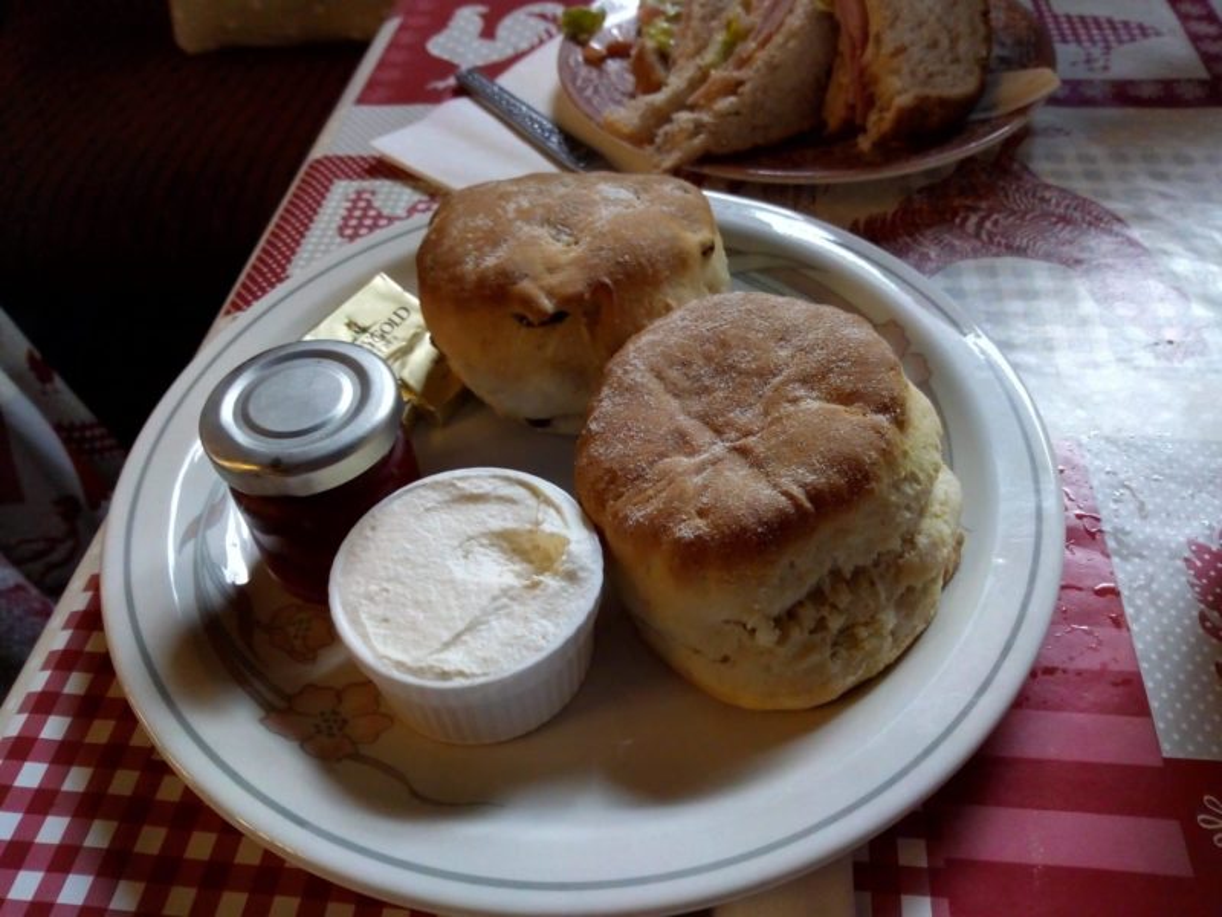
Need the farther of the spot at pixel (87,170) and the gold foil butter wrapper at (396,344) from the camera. the spot at pixel (87,170)
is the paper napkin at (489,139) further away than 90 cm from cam nope
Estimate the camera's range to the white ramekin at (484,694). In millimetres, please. around 292 mm
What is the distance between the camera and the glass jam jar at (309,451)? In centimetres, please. around 30.9 cm
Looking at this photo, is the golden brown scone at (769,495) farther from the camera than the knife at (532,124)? nope
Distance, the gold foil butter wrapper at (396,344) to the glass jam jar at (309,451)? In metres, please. around 0.076 m
